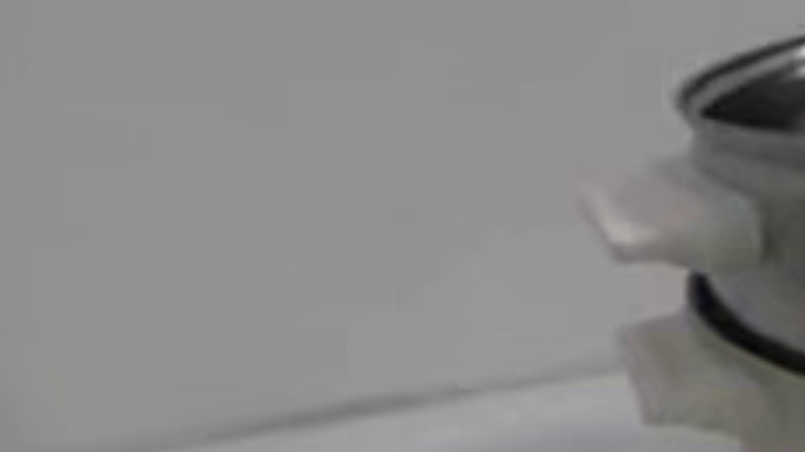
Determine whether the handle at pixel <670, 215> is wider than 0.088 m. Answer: no
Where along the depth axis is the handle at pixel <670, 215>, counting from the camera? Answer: 0.364 m
